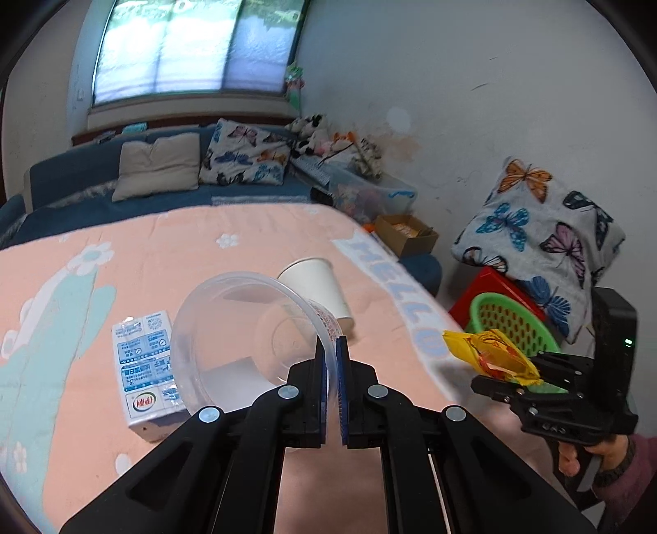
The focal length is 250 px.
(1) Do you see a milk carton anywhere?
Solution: Yep.
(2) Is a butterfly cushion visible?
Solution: Yep.
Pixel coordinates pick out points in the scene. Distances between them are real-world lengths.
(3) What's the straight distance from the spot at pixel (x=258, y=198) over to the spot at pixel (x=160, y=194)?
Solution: 63.9 centimeters or so.
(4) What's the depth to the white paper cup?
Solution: The depth is 26.4 centimeters.
